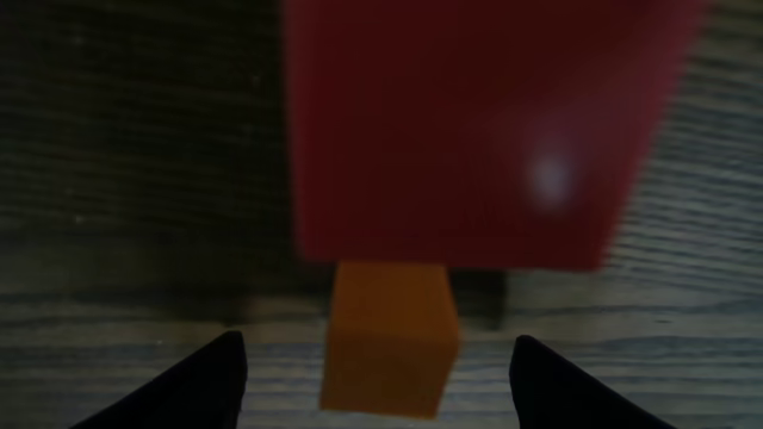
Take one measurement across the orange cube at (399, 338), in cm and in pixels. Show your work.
Actual size ≈ 2.5 cm
Opposite edges: (327, 332), (457, 344)
Size in the image = √((457 - 327)² + (344 - 332)²) = 131 px
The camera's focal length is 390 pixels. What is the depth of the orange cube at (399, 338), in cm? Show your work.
Depth = focal length × actual size / size in the image = 390 × 2.5 / 131 = 7.4 cm
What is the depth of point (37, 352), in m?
0.115
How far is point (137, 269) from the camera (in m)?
0.100
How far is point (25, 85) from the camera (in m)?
0.078
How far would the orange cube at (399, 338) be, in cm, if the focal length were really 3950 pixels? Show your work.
Depth = focal length × actual size / size in the image = 3950 × 2.5 / 131 = 75.4 cm
